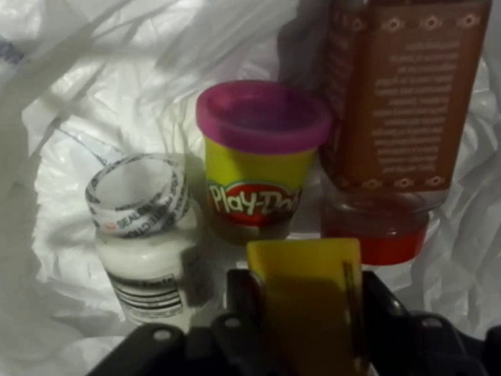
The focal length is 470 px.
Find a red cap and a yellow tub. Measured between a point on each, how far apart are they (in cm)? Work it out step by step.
Red cap: at (389, 248), depth ≈ 19.5 cm
Yellow tub: at (311, 311), depth ≈ 14.8 cm
Gap in the image plane ≈ 4.5 cm
Depth gap = 19.5 − 14.8 = 4.7 cm
Total distance = √(gap in the image plane² + depth gap²) = √(4.5² + 4.7²) = 6.5 cm
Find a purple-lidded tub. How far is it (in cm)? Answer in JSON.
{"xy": [263, 122], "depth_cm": 16.8}
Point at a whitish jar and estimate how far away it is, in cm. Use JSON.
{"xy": [148, 259], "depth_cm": 17.7}
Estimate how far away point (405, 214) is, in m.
0.19
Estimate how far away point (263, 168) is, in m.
0.16
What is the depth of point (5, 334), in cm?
20.2
